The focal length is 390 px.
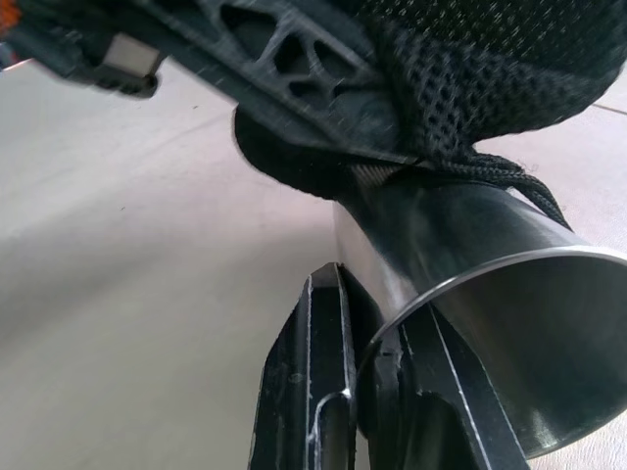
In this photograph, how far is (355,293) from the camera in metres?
0.072

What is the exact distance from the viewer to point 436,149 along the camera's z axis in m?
0.070

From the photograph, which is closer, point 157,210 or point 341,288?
point 341,288

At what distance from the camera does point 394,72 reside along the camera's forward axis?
66 mm

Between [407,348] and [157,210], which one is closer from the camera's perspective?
[407,348]

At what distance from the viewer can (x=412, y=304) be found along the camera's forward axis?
0.062m

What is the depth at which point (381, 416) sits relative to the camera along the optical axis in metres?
0.062

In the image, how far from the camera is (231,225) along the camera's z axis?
0.546 feet

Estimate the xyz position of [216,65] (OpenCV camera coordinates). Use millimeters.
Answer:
(-15, -27, 61)

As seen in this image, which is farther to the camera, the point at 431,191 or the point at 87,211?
the point at 87,211

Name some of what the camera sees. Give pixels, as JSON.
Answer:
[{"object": "metal cup", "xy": [459, 284]}]

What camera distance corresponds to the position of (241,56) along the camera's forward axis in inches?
2.37

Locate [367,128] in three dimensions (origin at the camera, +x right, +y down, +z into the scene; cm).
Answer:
(1.0, -1.8, 6.7)

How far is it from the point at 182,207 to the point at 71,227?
2.23 inches

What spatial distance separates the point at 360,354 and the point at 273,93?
46mm

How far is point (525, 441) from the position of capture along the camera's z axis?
0.079 metres

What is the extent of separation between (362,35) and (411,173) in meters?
0.026

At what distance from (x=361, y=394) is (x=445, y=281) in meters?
0.024
